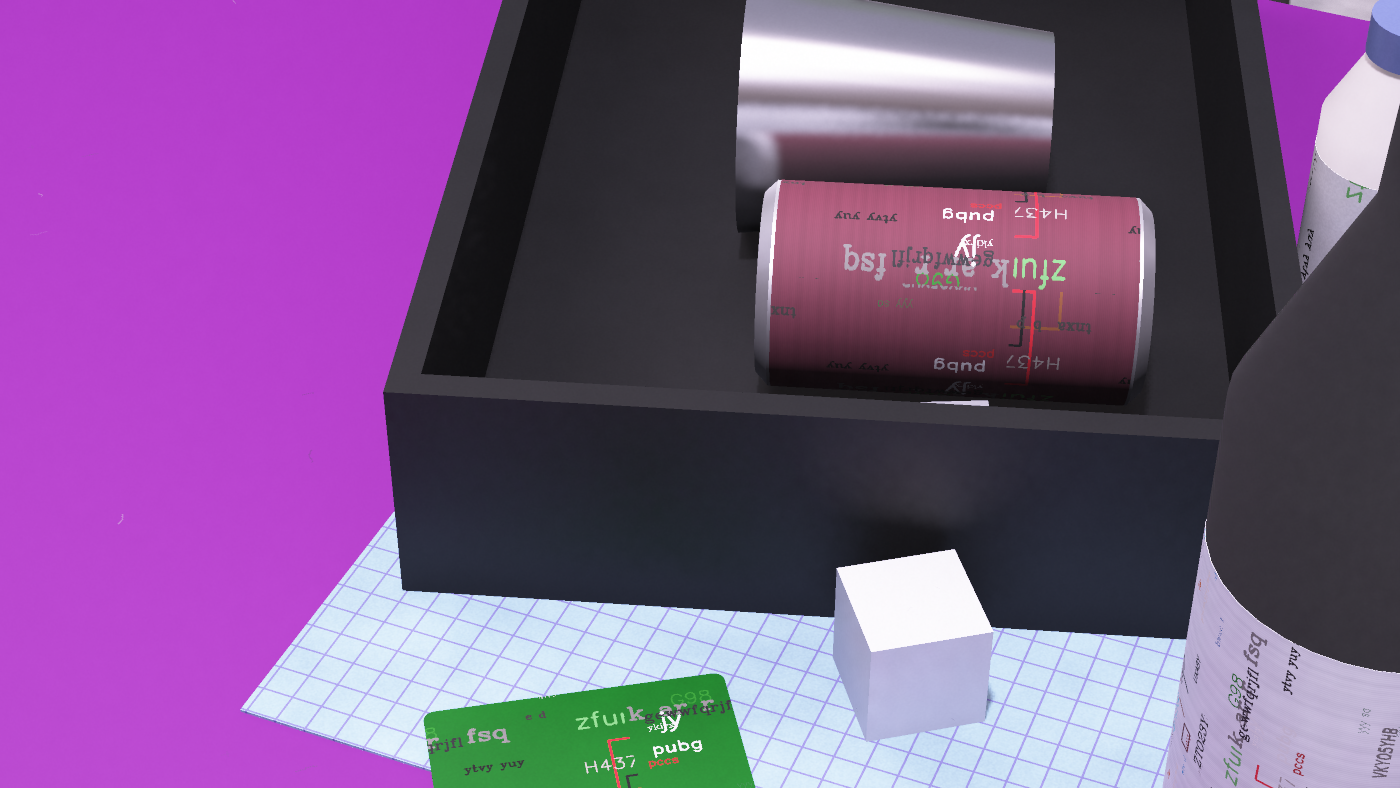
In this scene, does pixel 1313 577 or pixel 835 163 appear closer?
pixel 1313 577

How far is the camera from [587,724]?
2.342ft

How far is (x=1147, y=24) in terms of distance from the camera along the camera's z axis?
1.01 meters

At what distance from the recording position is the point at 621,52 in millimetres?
996

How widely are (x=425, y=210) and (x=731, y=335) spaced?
0.443 feet

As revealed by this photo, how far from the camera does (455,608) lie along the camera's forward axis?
752 millimetres

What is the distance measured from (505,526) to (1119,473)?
0.577 feet

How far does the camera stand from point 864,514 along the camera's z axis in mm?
724

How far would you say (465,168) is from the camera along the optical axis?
80.1 cm

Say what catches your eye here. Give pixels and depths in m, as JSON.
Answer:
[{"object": "cup", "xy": [889, 100], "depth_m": 0.842}, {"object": "block", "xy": [911, 645], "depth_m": 0.690}]

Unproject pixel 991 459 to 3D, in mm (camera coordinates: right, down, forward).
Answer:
(81, 18, 707)

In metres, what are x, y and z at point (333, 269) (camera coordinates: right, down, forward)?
(-0.127, -0.043, 0.888)

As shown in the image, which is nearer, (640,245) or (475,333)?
(475,333)

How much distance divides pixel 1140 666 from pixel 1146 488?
0.189 feet

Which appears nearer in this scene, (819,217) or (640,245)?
(819,217)

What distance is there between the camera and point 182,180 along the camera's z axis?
932mm

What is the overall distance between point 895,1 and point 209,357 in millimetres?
334

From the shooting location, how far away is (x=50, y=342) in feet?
2.81
